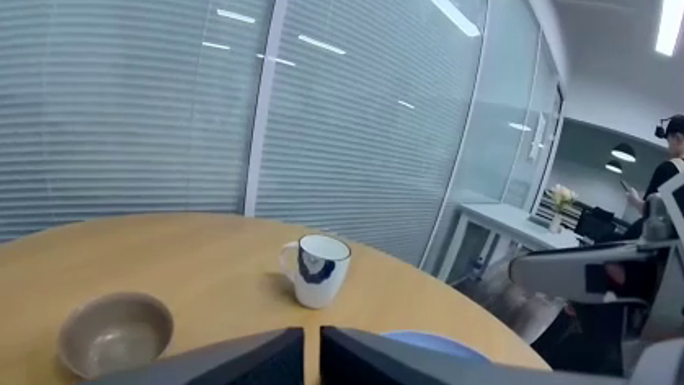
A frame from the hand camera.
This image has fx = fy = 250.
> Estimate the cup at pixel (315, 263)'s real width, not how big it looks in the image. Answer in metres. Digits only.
0.09
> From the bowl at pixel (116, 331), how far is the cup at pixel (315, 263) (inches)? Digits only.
10
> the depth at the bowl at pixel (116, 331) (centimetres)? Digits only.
22
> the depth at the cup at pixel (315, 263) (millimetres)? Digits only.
324
